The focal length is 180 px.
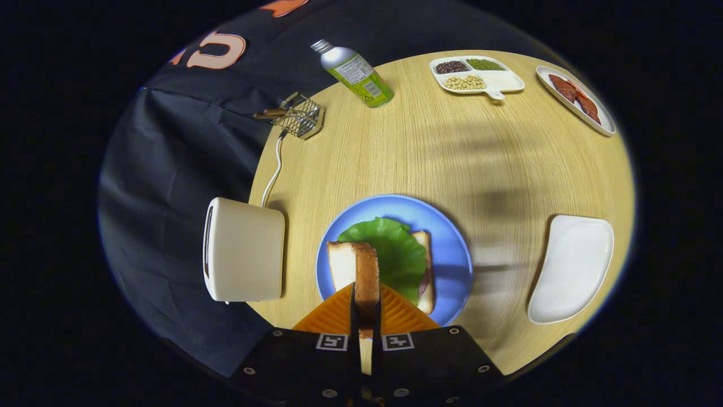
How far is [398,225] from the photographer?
20.7 centimetres

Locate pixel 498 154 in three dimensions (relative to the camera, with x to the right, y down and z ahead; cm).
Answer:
(16.4, -8.1, 17.8)

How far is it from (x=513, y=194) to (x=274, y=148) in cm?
65.0

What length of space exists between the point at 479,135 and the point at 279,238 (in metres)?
0.408

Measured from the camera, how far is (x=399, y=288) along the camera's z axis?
7.27 inches

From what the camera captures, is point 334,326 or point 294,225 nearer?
point 334,326

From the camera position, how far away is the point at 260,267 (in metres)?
0.302

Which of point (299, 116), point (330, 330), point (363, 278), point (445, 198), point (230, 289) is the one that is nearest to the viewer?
point (330, 330)

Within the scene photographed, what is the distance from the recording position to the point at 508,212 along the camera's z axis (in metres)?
0.162

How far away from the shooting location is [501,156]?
0.175m

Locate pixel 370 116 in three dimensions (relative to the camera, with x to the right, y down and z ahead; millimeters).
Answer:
(7, -212, 318)

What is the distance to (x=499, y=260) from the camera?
0.157m

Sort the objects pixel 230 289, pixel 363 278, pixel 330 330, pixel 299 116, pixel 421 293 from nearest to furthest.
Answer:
pixel 330 330 < pixel 363 278 < pixel 421 293 < pixel 230 289 < pixel 299 116

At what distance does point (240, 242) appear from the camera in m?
0.274

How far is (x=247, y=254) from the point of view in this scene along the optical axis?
0.926 ft

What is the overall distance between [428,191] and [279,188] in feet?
1.242

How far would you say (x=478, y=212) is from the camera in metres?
0.184

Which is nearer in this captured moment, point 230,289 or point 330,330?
point 330,330

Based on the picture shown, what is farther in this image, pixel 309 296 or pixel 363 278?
pixel 309 296

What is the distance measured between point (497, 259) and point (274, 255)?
0.376 meters

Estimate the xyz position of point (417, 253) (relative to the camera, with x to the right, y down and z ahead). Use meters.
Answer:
(0.054, 0.052, 0.188)

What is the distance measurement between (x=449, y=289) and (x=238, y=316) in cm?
91.9

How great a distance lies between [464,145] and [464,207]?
9.7 centimetres
